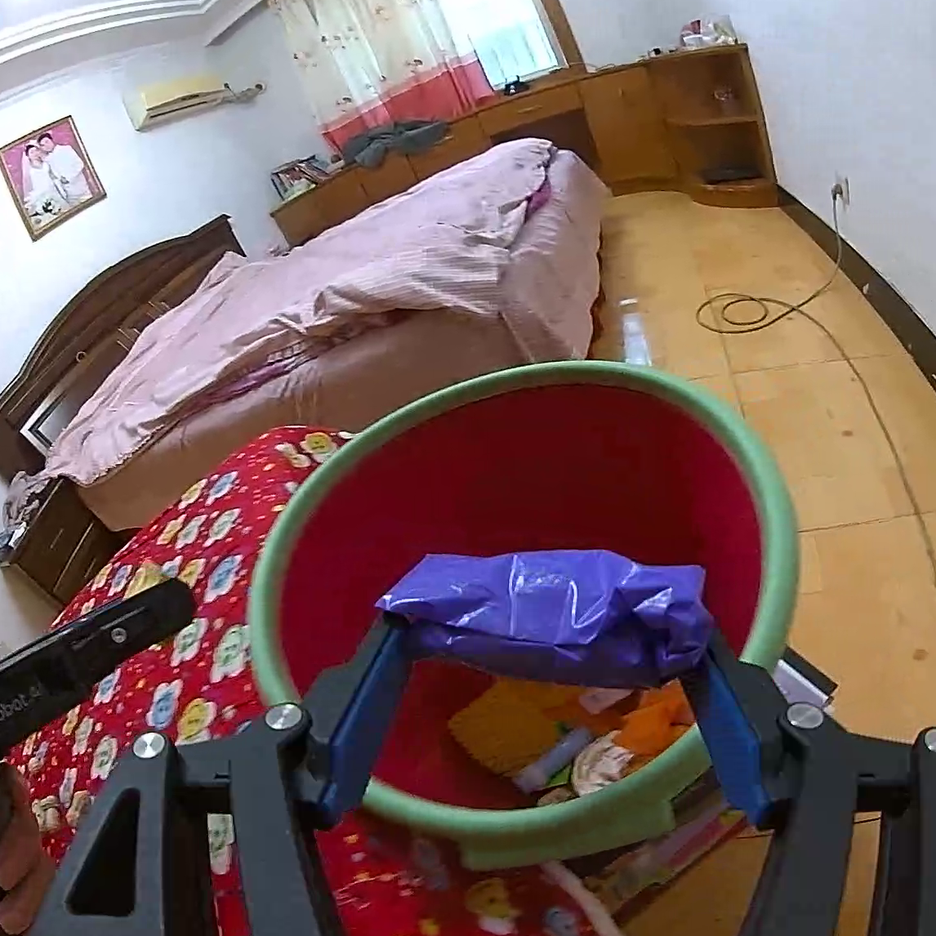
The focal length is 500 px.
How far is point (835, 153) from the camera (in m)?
1.059
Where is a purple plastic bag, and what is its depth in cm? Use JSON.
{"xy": [577, 617], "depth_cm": 10.4}
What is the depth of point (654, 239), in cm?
193.3
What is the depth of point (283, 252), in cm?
296.9
